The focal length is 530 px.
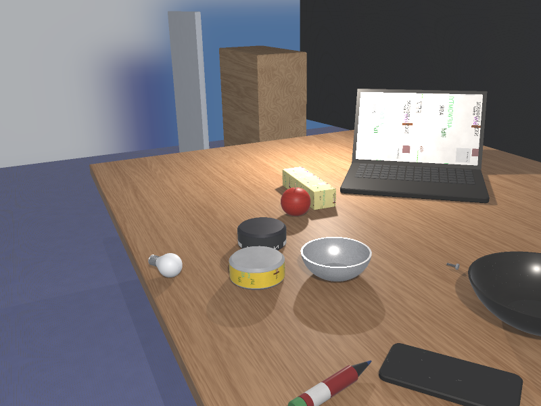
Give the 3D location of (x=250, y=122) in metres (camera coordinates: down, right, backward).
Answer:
(-0.396, -0.099, -2.629)

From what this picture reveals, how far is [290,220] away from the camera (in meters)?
1.033

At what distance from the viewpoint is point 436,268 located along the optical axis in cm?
83.4

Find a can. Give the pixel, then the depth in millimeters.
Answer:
(262, 233), 892 millimeters

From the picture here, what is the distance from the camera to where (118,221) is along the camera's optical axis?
3.432 ft

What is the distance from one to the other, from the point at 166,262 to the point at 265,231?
180 mm

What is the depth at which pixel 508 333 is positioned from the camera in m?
0.670

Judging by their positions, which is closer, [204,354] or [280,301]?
[204,354]

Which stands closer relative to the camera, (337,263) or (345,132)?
(337,263)

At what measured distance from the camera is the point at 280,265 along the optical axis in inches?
31.03

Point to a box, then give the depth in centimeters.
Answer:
(312, 185), 110.2 centimeters

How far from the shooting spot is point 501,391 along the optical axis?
0.560 metres

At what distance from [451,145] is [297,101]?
1.370 metres

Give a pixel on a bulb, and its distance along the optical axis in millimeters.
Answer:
[167, 264], 807 millimeters

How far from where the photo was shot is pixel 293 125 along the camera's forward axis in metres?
2.610

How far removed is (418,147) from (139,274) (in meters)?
0.771

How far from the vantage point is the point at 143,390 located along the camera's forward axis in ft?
6.452

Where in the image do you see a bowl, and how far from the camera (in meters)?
(336, 257), 0.856 meters

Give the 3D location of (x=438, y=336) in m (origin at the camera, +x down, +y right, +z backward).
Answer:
(0.167, 0.210, -0.667)

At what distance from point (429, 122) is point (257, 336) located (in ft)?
2.736

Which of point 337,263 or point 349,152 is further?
point 349,152
